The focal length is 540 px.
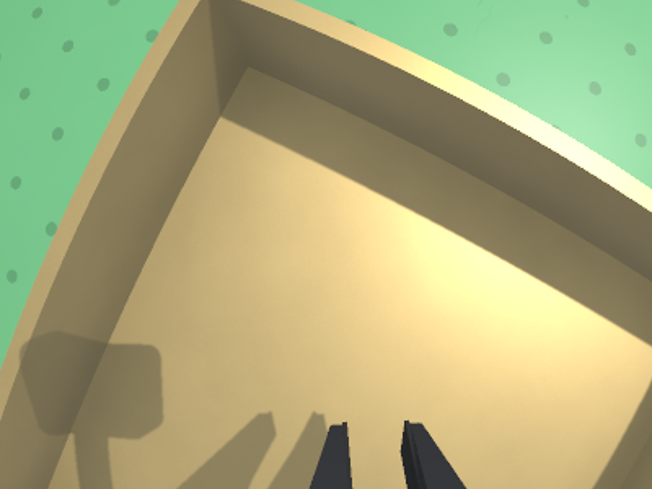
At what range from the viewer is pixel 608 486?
0.204 meters

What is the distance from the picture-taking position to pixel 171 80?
6.36 inches

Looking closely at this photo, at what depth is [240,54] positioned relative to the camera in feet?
0.670

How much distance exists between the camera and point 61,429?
0.667 ft

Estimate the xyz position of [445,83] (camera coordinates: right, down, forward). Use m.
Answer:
(0.034, -0.045, 0.146)

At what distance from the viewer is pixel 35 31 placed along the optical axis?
22.9 centimetres

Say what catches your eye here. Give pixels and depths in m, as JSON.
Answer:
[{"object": "bin", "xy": [372, 300], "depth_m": 0.213}]

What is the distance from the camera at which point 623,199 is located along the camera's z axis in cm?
14.6

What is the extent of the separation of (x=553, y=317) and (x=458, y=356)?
0.044 metres

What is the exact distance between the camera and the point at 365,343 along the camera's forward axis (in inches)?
8.35

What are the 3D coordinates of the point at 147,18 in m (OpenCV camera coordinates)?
(-0.082, -0.106, 0.226)

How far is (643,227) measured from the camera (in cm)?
15.7
